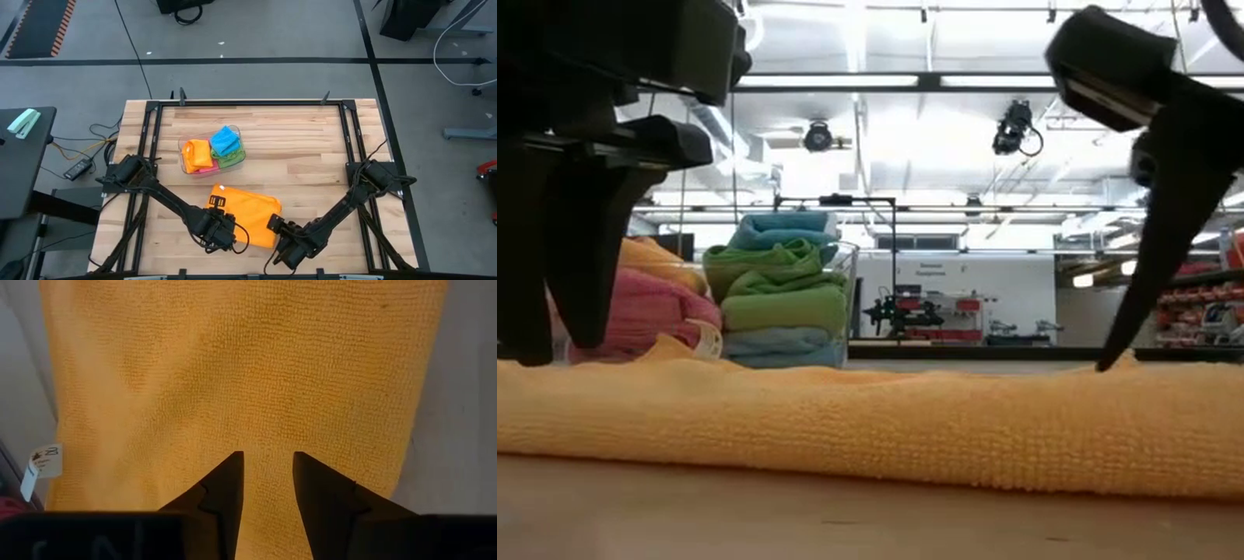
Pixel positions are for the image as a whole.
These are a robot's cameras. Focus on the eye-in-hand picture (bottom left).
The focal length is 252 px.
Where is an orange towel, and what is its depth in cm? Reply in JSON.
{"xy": [233, 381], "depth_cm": 13.1}
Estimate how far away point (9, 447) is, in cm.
18.3
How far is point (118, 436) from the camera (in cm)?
15.6
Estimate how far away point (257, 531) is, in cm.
14.7
